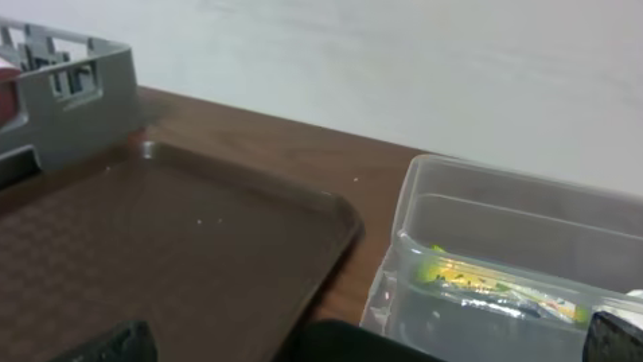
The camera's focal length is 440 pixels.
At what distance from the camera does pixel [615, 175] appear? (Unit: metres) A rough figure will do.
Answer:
0.54 m
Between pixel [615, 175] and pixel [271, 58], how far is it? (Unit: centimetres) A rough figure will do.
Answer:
50 cm
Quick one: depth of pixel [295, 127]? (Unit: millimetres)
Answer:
650 mm
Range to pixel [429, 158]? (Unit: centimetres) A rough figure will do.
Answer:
37 cm
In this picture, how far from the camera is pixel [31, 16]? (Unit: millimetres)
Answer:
766 mm
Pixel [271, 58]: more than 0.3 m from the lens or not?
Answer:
yes
